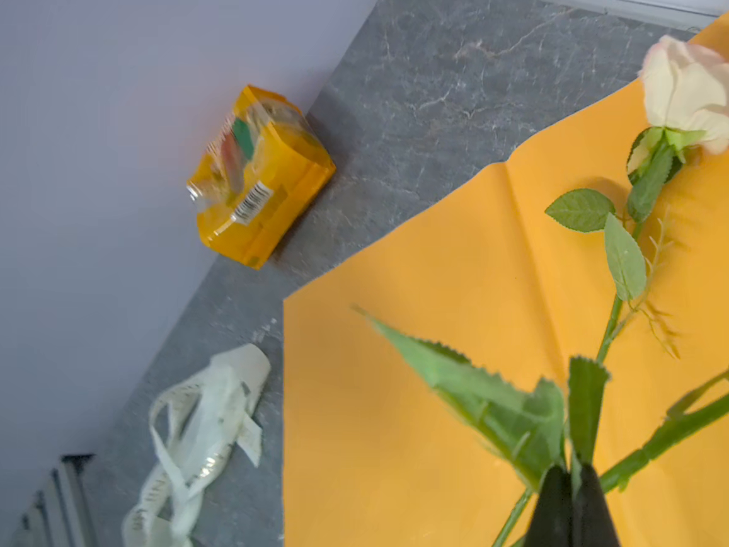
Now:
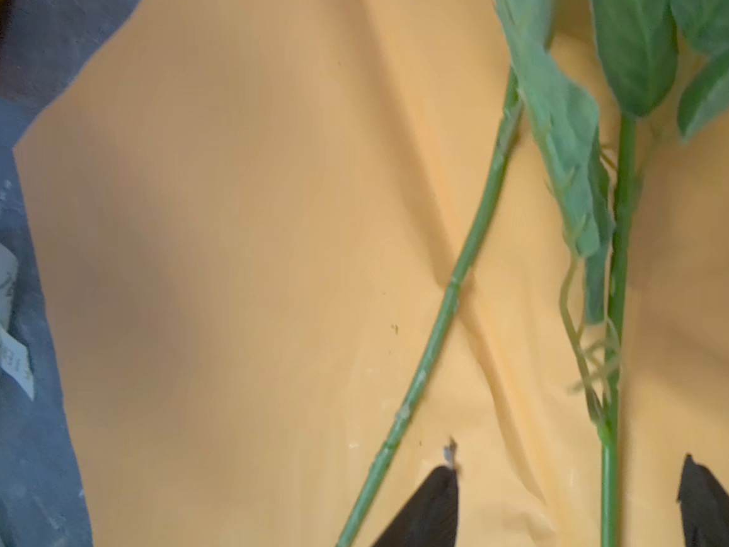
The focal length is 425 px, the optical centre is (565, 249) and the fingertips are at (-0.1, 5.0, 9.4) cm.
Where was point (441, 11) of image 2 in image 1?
[575, 257]
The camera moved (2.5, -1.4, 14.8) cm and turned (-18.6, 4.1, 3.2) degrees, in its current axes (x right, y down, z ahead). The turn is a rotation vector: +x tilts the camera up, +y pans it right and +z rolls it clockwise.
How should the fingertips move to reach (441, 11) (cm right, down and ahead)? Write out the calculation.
Same point in image 1: (575, 257)
Lens distortion: small, but non-square pixels can throw off triangulation
Estimated depth ~ 15.6 cm
Right of the camera ~ -4.6 cm
Down from the camera ~ -8.2 cm
From the fingertips = (right, down, depth) - fingertips = (-4.6, -8.2, 15.6) - (-0.1, 5.0, 9.4) = (-4.5, -13.2, 6.2) cm
Is that point where the fingertips would close? no
